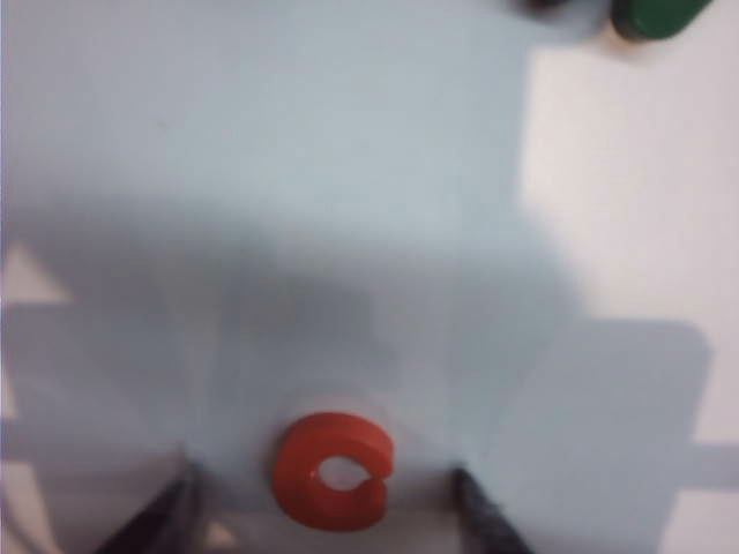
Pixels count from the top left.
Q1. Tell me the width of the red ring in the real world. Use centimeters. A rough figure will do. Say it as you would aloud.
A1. Two centimetres

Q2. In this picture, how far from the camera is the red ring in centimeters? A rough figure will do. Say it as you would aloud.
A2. Nine centimetres

